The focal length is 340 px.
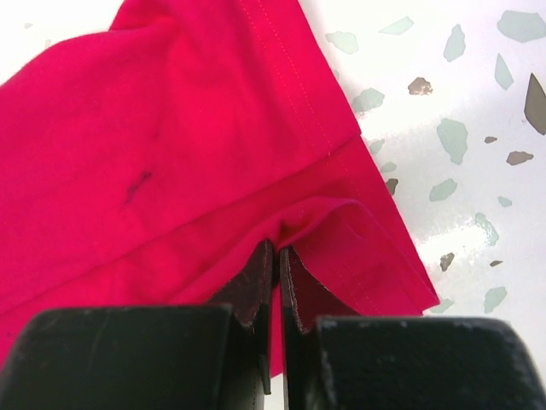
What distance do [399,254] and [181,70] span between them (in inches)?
5.34

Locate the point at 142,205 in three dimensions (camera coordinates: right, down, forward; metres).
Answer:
(-0.069, -0.002, 0.169)

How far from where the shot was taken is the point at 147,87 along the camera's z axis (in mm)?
159

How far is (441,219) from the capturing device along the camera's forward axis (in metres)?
0.164

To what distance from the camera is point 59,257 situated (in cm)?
17.6

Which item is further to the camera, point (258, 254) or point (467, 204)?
point (467, 204)

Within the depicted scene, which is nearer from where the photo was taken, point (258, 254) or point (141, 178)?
point (258, 254)

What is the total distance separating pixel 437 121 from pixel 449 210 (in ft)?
0.142

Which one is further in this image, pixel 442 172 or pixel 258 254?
pixel 442 172

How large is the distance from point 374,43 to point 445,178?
0.072 metres

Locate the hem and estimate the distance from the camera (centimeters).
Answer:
(307, 218), 15.4 centimeters

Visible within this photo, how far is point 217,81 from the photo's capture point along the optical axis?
15.6 cm

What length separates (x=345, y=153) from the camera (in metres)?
0.159

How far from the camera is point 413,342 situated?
32 mm

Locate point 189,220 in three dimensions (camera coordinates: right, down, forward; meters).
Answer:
(-0.045, 0.005, 0.169)

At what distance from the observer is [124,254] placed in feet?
0.569

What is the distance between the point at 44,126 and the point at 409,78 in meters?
0.179

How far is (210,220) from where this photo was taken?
169 mm
